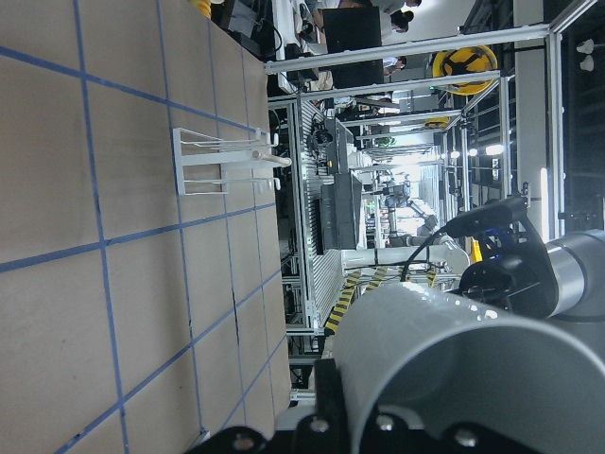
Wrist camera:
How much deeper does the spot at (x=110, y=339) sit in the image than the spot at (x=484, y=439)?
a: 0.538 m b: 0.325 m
a
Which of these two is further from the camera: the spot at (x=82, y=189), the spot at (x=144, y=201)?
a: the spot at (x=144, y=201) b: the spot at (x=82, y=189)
a
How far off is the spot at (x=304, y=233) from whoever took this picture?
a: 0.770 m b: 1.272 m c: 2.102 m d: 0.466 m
c
